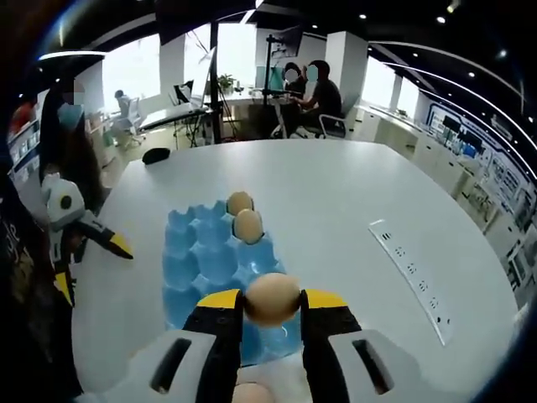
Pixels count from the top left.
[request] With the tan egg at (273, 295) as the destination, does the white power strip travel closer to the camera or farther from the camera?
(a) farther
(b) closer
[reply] (b) closer
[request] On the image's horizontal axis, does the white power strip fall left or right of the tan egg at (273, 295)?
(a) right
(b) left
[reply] (a) right
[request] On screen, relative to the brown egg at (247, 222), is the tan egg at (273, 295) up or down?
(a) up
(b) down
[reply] (b) down
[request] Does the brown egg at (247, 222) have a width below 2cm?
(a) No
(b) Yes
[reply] (a) No
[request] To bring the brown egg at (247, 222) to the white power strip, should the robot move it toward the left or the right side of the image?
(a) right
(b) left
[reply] (a) right
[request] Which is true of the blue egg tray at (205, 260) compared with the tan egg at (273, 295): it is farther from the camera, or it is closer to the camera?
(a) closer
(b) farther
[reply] (b) farther
